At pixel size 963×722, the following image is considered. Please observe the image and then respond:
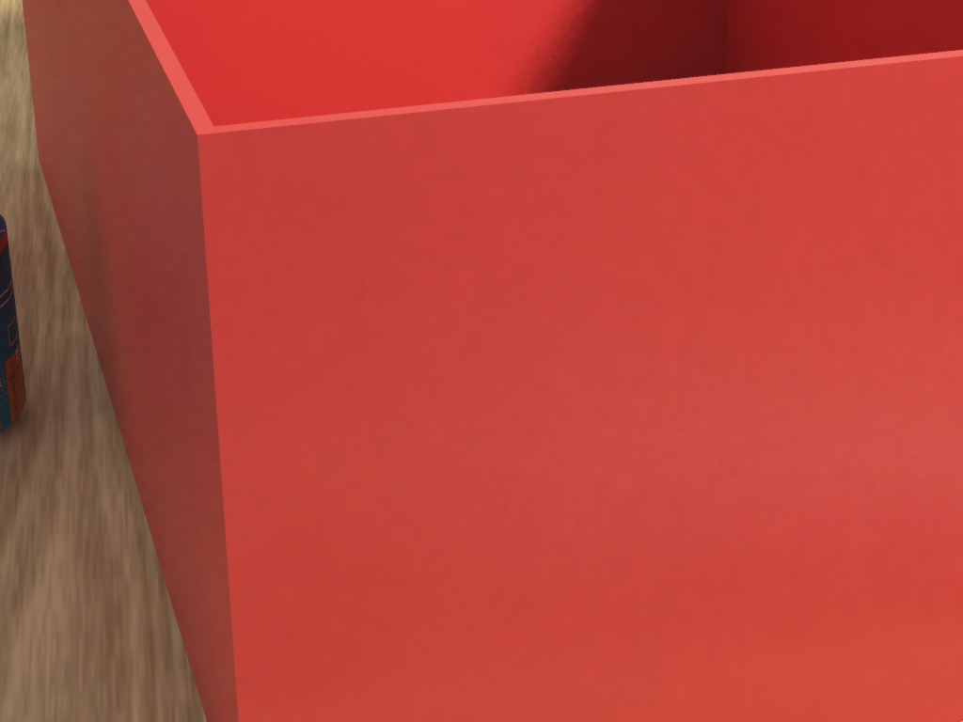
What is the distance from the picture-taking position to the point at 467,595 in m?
0.574

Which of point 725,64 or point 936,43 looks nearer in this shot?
point 936,43

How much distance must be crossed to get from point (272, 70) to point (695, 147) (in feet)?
2.025

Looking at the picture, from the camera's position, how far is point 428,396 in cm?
54.3

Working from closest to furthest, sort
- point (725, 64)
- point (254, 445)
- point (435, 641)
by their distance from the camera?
point (254, 445) < point (435, 641) < point (725, 64)

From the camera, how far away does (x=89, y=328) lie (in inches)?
35.93

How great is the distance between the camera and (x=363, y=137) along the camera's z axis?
19.95 inches

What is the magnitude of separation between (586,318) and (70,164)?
1.361ft

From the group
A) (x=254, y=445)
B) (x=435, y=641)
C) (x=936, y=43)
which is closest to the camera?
(x=254, y=445)

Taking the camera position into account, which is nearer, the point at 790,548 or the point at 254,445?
the point at 254,445

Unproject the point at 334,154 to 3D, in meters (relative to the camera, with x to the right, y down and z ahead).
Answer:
(-0.036, -0.051, 0.506)

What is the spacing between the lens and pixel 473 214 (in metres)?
0.524

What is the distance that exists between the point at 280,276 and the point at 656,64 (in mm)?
701

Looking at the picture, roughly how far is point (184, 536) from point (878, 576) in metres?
0.213

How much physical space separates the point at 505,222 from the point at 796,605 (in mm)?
161

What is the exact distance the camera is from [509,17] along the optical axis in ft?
3.759

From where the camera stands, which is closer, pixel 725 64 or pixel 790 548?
pixel 790 548

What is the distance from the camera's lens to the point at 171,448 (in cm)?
64.6

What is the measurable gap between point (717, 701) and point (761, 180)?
0.166 m

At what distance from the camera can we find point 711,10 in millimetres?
1180

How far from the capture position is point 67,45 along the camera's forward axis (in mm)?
829

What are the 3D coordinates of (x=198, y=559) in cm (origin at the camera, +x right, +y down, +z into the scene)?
(-8.4, 5.9, 61.2)

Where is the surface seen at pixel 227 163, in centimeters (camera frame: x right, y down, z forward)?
(-6.2, -4.8, 49.9)
